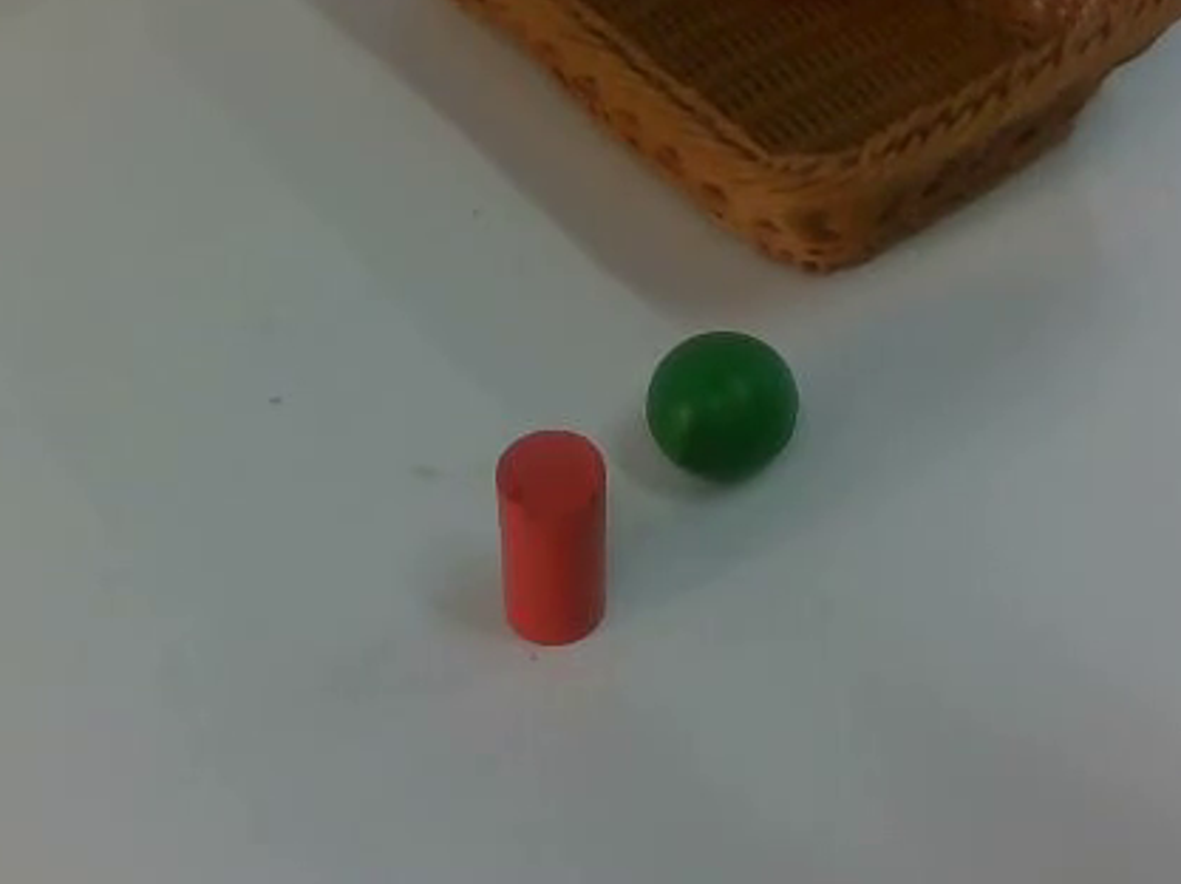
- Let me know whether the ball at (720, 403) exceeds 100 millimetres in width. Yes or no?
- no
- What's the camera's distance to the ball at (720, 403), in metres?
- about 0.506 metres
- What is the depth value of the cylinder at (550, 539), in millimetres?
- about 461 millimetres
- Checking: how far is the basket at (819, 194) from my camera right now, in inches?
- about 20.5 inches
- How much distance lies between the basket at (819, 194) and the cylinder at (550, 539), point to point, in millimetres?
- about 146 millimetres
